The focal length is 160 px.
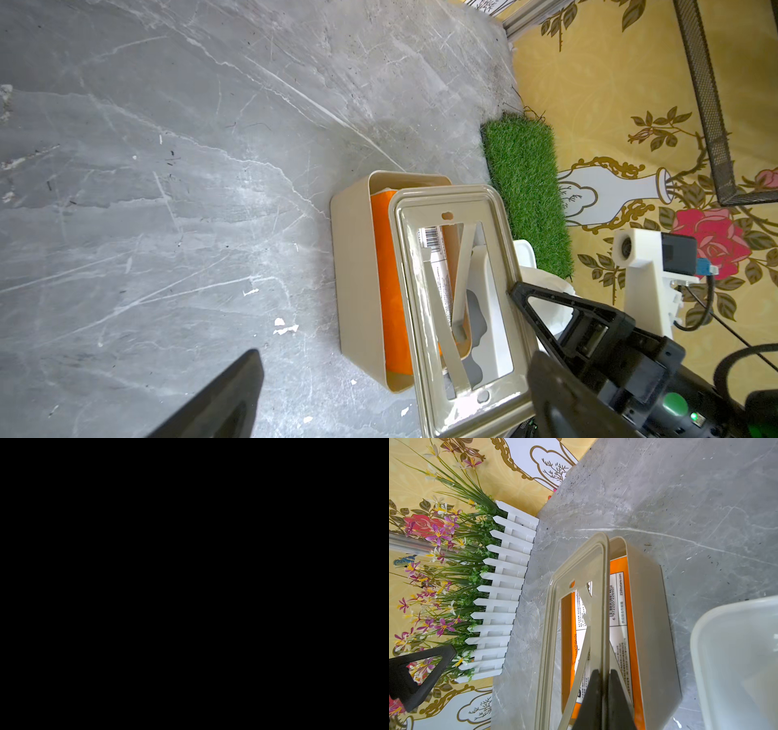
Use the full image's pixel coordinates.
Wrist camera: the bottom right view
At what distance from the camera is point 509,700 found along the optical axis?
49.5 centimetres

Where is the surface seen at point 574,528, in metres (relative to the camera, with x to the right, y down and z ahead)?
(-0.017, -0.121, 0.389)

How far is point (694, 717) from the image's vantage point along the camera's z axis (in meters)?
0.168

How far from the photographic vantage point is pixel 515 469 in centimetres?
48.6

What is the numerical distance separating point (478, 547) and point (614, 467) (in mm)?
422

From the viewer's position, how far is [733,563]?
16.2cm

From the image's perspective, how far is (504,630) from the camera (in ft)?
1.866

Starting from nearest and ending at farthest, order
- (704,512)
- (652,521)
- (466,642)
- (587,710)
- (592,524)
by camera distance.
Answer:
1. (587,710)
2. (704,512)
3. (652,521)
4. (592,524)
5. (466,642)

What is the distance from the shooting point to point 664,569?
0.716 feet

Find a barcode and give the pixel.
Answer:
[611,599]

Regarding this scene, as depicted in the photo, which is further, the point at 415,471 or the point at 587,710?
the point at 415,471

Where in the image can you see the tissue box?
[648, 615]

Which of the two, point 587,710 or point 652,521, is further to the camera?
point 652,521

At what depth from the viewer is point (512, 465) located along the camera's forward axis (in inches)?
18.73

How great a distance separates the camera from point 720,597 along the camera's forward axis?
16.7 centimetres

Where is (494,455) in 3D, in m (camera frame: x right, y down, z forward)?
(-0.228, -0.311, 0.454)

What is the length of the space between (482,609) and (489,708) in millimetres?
379

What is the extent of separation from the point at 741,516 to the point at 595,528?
0.758 feet

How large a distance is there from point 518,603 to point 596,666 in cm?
50.7
